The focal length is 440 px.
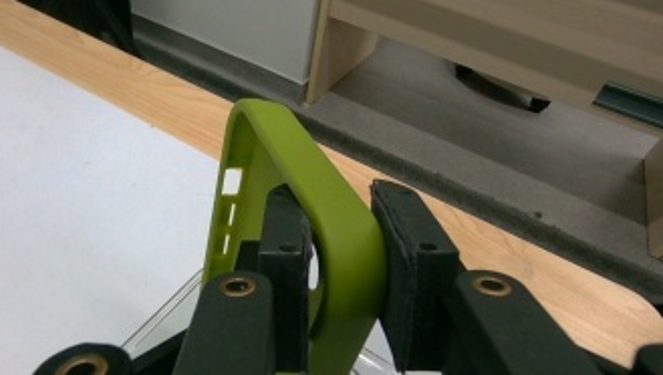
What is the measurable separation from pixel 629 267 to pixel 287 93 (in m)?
1.184

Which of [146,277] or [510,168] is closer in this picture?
[146,277]

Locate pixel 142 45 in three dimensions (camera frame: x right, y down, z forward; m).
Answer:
(-0.755, -0.566, 1.691)

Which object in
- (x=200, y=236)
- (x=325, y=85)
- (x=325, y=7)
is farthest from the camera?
(x=325, y=85)

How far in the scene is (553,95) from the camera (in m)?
1.194

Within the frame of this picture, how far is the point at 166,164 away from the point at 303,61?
4.035 ft

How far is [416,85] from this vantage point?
184.0 cm

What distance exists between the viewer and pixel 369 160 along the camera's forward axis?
1420mm

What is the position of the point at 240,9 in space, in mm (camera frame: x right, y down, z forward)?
(-310, -606, 1469)

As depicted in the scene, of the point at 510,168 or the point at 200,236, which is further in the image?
the point at 510,168

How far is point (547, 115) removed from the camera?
1.845 metres

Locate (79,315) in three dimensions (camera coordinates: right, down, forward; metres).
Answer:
(-0.131, 0.067, 0.217)

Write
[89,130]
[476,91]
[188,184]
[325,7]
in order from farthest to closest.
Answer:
[476,91] > [325,7] > [89,130] > [188,184]

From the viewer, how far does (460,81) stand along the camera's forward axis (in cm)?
193.7

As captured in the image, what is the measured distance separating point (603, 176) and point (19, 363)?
1774mm

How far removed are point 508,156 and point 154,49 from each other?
1399 millimetres

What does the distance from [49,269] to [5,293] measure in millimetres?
23

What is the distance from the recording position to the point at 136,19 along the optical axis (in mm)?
1705

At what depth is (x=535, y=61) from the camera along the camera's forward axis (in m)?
1.170

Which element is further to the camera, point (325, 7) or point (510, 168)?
point (510, 168)

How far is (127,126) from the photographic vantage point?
0.337 meters

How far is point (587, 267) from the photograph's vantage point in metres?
1.244

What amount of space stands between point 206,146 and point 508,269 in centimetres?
25.7
